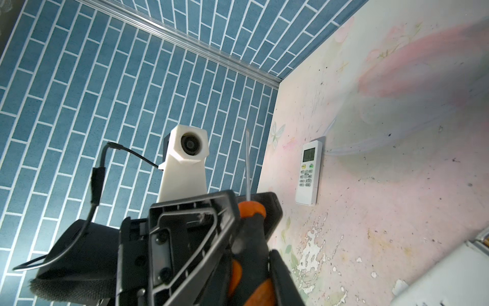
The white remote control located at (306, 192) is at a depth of 0.361 m.
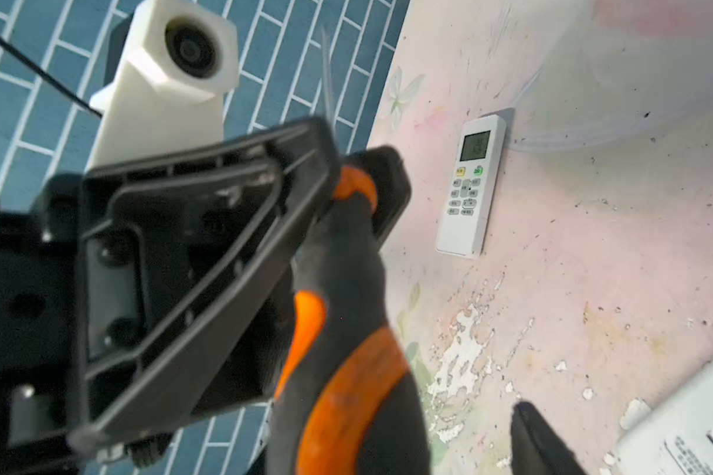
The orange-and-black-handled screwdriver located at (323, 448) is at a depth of 0.062 m.
